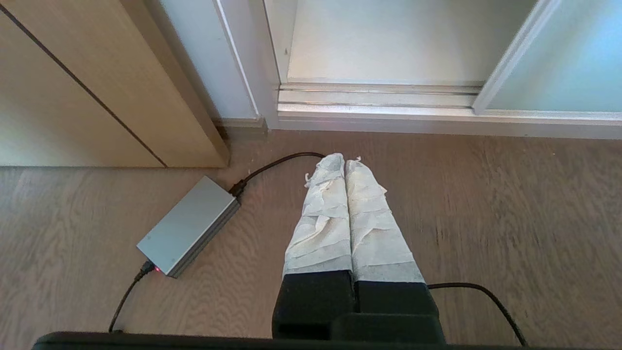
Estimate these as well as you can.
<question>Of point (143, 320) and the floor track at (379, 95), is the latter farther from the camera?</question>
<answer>Yes.</answer>
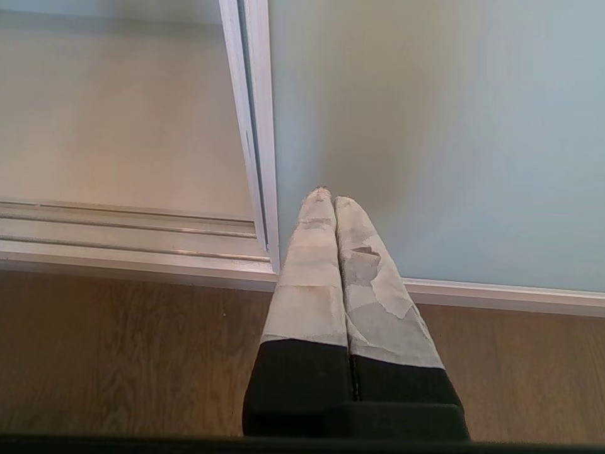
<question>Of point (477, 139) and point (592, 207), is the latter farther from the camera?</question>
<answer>Yes.</answer>
